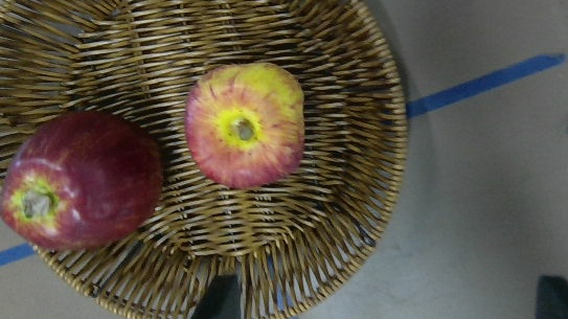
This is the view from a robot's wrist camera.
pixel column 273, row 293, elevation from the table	0.029 m
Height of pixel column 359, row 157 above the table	0.016 m
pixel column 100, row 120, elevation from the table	0.051 m
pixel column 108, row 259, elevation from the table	0.025 m
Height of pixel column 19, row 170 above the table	0.082 m
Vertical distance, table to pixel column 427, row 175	0.000 m
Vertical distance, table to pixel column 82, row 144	0.070 m
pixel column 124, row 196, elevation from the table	0.065 m
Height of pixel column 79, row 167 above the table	0.076 m
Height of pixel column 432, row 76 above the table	0.000 m
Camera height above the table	0.311 m
